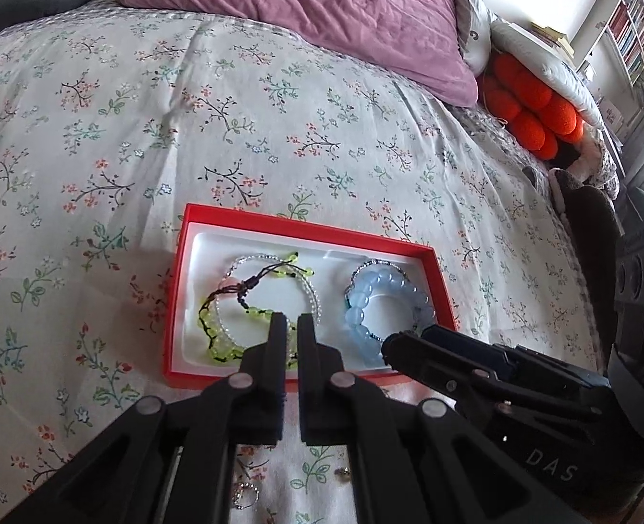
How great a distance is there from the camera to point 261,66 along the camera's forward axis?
0.28 m

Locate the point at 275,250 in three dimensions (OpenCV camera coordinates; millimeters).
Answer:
(-28, -7, 177)

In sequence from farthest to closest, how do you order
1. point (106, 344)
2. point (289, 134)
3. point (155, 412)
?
point (289, 134)
point (106, 344)
point (155, 412)

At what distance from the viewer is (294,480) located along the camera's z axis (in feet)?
0.48

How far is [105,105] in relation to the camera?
0.662ft

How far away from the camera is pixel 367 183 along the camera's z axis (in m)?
0.30

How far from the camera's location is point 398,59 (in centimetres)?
49.2

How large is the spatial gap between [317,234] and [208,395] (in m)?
0.13

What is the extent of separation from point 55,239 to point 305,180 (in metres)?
0.21

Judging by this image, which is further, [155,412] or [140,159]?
[140,159]

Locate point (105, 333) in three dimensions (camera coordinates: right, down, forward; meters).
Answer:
(-0.123, 0.043, 0.134)

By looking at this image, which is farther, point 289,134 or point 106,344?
point 289,134

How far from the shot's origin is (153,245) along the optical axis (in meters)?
0.18

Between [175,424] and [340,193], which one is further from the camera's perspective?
[340,193]

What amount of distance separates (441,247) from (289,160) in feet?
0.61

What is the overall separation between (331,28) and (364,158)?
32.7 cm

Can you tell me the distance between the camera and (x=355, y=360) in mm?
168

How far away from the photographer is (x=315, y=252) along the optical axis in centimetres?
18.8

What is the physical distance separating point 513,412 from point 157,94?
34.0 centimetres

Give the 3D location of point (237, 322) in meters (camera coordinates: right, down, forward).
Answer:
(-0.044, 0.032, 0.148)

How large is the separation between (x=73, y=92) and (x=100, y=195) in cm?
15.8

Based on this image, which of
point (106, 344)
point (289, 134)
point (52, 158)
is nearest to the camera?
point (106, 344)

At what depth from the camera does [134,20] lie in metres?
0.24
